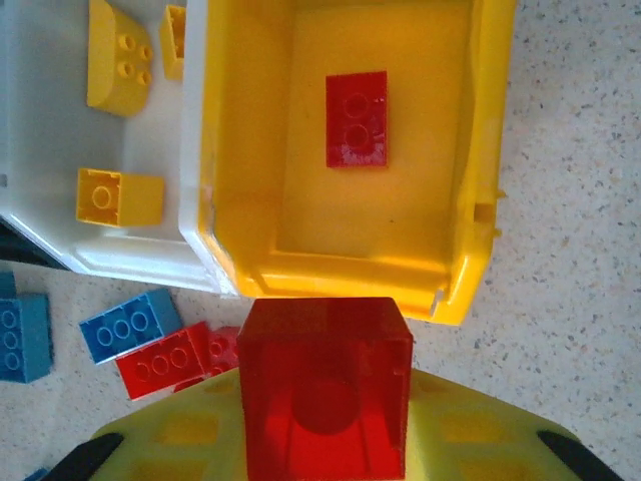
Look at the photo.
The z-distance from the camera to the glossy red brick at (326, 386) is 0.072 metres.
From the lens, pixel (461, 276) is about 0.158 metres away.
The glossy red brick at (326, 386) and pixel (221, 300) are 0.204 metres apart.
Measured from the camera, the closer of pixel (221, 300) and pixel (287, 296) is pixel (287, 296).
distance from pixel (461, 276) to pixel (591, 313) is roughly 0.101 metres
